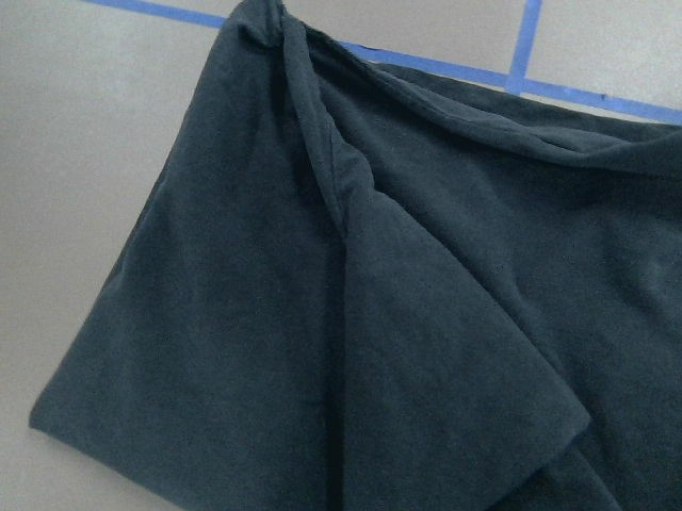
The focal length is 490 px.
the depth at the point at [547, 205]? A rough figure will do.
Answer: 266 millimeters
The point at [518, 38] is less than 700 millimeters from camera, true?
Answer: yes
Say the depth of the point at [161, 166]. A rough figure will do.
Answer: 300 millimeters
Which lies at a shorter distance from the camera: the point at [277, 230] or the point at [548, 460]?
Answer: the point at [548, 460]
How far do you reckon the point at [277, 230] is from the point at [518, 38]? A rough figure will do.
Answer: 199 millimeters
